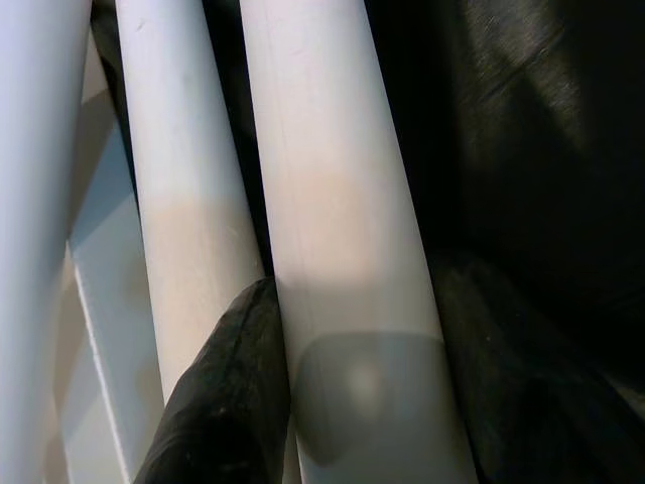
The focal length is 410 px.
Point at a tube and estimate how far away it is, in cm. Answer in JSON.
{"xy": [377, 420], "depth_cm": 7.3}
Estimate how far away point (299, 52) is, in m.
0.091
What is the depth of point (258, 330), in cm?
7.2
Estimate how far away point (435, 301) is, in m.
0.082
